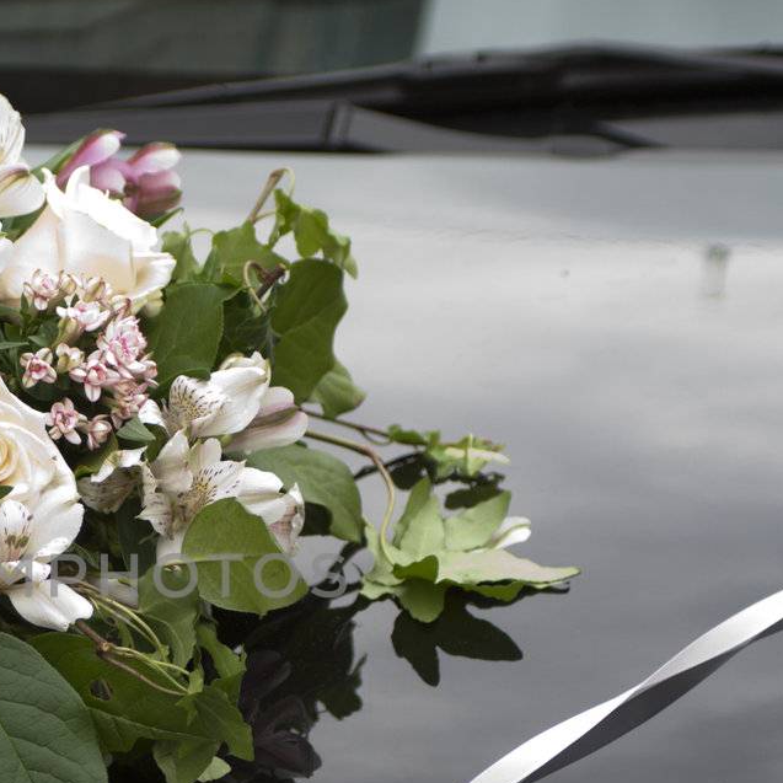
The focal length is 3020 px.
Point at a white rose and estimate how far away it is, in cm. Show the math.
Pixel: (87, 245)
Edge pixels: (15, 242), (173, 257)
Size in pixels = sqrt((173 - 15)^2 + (257 - 242)^2) = 159 px
Actual size: about 5.8 cm
Depth = focal length * actual size / size in pixels = 3020 * 5.8 / 159 = 110.2 cm
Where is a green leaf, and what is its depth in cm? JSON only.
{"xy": [15, 744], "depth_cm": 101.3}
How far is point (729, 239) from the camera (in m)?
1.39
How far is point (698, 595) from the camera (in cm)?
116.0
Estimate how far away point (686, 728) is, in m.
1.08
